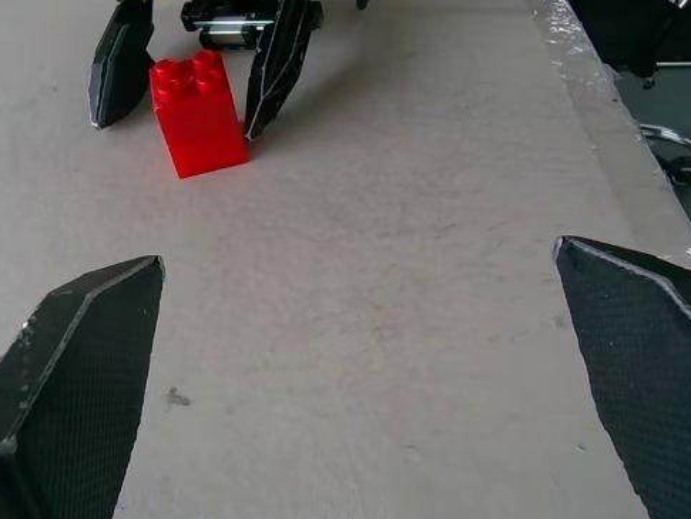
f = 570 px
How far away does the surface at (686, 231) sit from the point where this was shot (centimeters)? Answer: about 19.5 cm
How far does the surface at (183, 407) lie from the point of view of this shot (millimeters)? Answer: about 165 mm
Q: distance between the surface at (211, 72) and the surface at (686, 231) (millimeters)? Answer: about 181 mm
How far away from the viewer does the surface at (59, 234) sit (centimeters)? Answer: about 21.2 cm
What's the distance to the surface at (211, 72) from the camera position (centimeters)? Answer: about 21.7 cm
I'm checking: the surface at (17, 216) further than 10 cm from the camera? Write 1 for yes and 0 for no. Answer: 1
